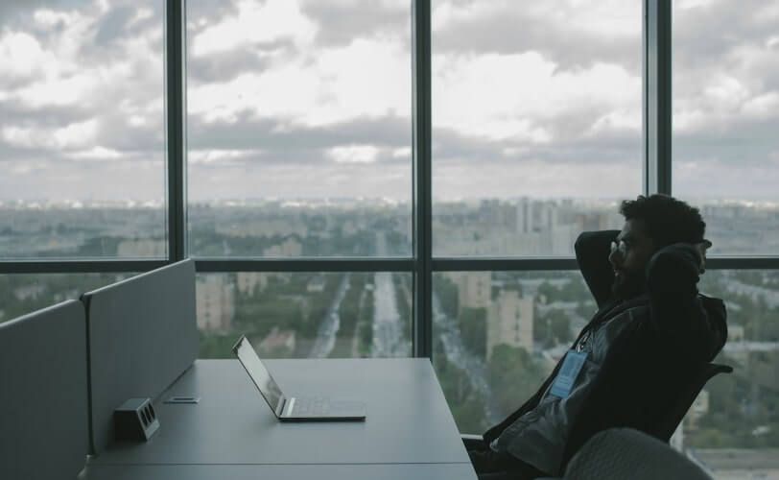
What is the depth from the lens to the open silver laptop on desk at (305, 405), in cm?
209.4
